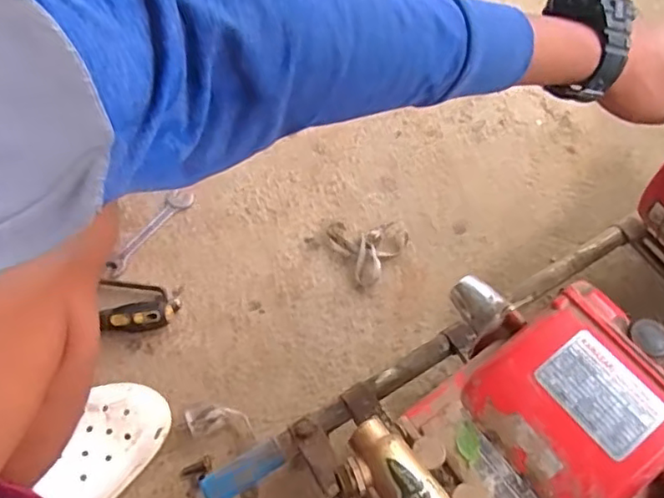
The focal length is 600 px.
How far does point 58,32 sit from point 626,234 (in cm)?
65.8

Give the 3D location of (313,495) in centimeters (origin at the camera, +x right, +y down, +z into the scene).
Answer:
(-1.9, 25.5, 62.3)

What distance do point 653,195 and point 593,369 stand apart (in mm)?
281

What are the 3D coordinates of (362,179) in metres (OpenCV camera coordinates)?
(0.042, -0.098, 0.841)

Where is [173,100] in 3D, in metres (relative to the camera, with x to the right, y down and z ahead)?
(-0.068, -0.064, 0.263)

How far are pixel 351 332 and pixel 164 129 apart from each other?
483 mm

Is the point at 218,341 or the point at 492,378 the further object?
the point at 218,341

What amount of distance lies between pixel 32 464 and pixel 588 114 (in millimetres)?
863

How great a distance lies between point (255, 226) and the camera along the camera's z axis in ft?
2.639

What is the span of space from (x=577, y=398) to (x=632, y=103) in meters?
0.211

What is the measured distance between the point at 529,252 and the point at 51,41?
663mm

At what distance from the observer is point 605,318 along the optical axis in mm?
448

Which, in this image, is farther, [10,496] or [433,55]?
[10,496]

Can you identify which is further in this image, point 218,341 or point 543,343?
point 218,341

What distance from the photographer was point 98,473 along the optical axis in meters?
0.599

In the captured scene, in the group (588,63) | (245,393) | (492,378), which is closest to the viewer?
(588,63)

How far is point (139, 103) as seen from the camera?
0.819 feet

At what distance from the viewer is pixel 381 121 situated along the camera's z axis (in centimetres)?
89.3

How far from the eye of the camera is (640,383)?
1.378 ft

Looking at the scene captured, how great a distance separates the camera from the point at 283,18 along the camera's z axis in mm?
280

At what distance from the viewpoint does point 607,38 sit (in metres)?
0.371

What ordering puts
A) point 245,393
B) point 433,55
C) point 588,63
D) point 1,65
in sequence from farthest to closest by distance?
point 245,393
point 588,63
point 433,55
point 1,65

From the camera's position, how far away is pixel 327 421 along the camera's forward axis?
591mm
